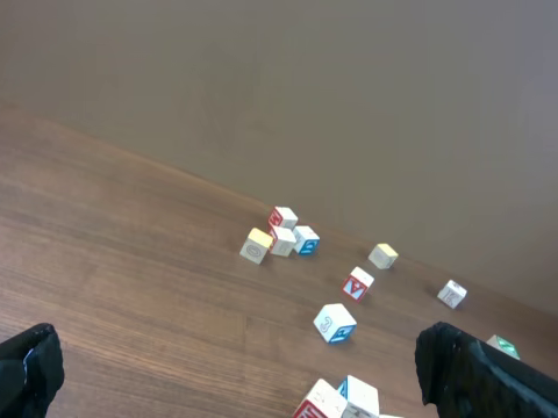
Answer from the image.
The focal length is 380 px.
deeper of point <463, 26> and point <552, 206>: point <552, 206>
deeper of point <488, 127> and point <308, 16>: point <488, 127>
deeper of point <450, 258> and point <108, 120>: point <450, 258>
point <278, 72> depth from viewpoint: 55.6 cm
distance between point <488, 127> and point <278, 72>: 34.3 cm
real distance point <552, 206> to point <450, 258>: 18.8 cm
